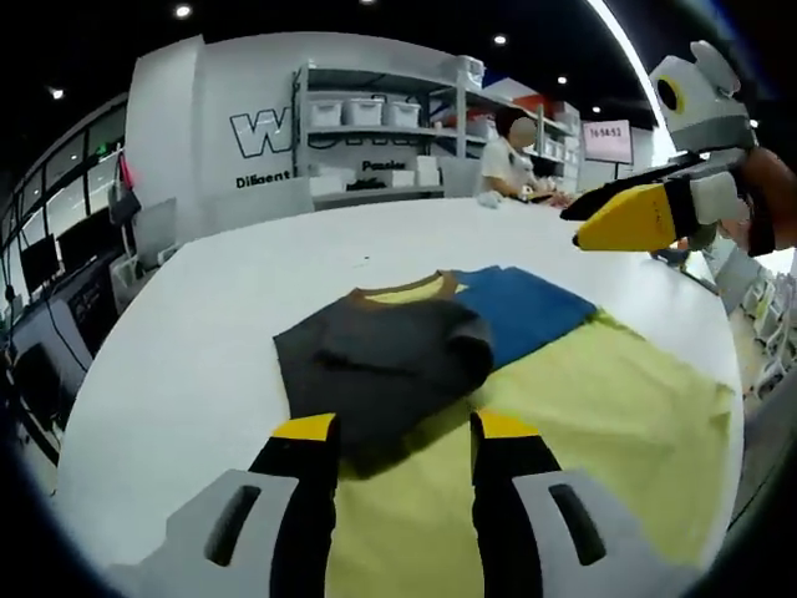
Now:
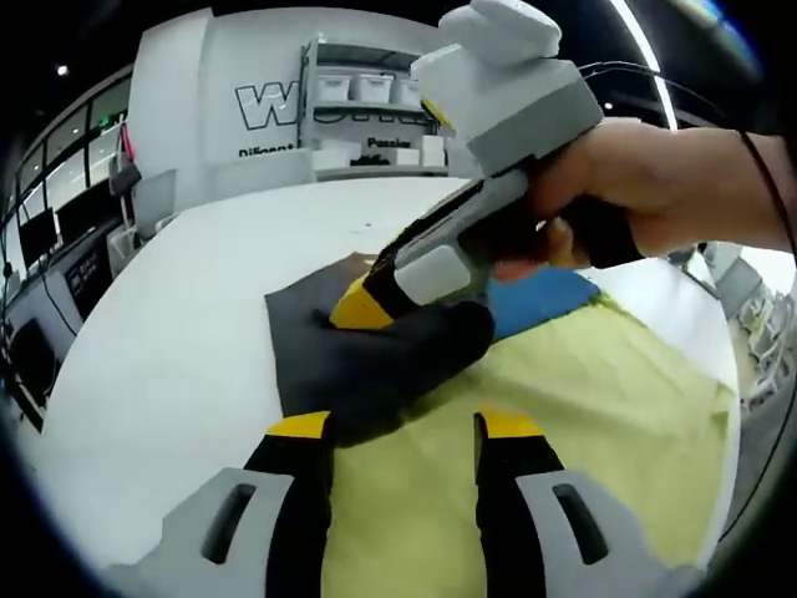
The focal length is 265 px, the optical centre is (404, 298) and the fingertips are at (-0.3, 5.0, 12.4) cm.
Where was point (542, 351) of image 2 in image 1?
[540, 375]
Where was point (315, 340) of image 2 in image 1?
[324, 372]
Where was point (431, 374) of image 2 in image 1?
[434, 397]
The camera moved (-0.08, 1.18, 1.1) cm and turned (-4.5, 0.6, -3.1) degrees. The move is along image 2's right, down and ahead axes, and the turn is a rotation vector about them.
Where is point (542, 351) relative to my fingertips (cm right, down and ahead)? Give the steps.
Match in image 1: (540, 375)
Lens distortion: too large to triangulate
Estimated depth: about 17.7 cm
Right of the camera: about 10.4 cm
Down from the camera: about 4.0 cm
From the fingertips = (right, down, depth) - fingertips = (10.4, 4.0, 17.7) - (-0.3, 5.0, 12.4) = (10.7, -1.0, 5.3) cm
Between the fingers? no
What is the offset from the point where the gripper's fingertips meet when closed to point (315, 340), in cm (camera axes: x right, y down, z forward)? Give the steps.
Match in image 1: (324, 372)
Lens distortion: too large to triangulate
Estimated depth: about 17.1 cm
Right of the camera: about -6.0 cm
Down from the camera: about 2.9 cm
From the fingertips = (right, down, depth) - fingertips = (-6.0, 2.9, 17.1) - (-0.3, 5.0, 12.4) = (-5.7, -2.1, 4.7) cm
Between the fingers? no
